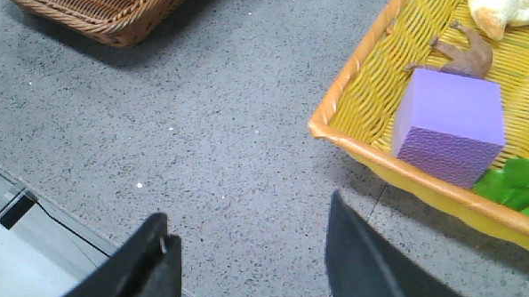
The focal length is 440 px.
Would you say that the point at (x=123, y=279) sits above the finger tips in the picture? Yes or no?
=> No.
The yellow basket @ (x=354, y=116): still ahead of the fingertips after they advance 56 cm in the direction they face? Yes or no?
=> No.
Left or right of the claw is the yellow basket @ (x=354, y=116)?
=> Right.
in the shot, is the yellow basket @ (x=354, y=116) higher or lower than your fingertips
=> Higher.
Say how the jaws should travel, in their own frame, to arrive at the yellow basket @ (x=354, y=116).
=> Right: 8.3 cm, then down: 4.5 cm, then forward: 22.5 cm.
